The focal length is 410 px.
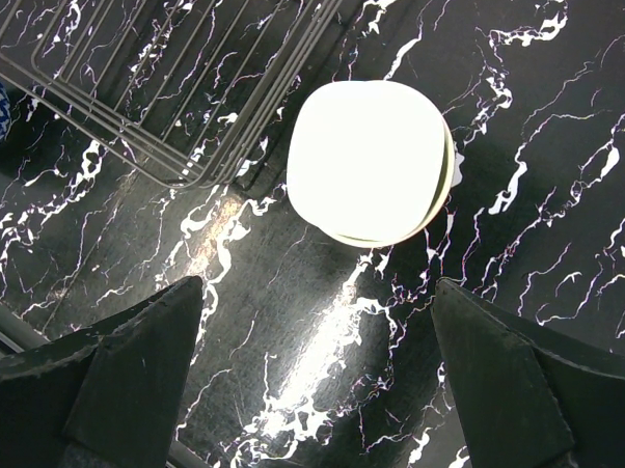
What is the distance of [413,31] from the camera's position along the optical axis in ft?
1.197

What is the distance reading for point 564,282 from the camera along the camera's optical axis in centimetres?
33.4

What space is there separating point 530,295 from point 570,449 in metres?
0.305

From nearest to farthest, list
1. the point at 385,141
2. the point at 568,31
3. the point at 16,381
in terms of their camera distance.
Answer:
the point at 16,381 → the point at 385,141 → the point at 568,31

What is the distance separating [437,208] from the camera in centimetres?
27.0

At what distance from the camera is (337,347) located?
0.363 metres

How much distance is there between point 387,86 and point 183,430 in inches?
13.86

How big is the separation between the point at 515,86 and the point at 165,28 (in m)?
0.338

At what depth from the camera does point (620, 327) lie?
32.5cm

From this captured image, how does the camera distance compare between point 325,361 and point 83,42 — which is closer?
point 325,361

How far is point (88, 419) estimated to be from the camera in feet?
0.256

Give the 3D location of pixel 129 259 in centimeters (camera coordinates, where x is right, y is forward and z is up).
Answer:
(-18.0, 40.1, -2.6)

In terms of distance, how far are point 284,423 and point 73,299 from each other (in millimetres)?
245

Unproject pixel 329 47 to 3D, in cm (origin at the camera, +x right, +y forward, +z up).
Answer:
(1.6, 37.7, 17.4)

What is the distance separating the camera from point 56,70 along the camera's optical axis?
425 millimetres

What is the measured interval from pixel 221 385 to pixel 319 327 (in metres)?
0.109

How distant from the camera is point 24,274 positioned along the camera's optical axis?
0.421m

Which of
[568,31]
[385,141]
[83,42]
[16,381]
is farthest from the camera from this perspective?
[83,42]

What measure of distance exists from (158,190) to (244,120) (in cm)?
10.9

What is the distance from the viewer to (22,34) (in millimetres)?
434

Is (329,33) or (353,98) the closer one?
(353,98)

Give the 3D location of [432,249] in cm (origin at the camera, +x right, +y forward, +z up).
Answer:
(10.5, 35.3, -1.4)
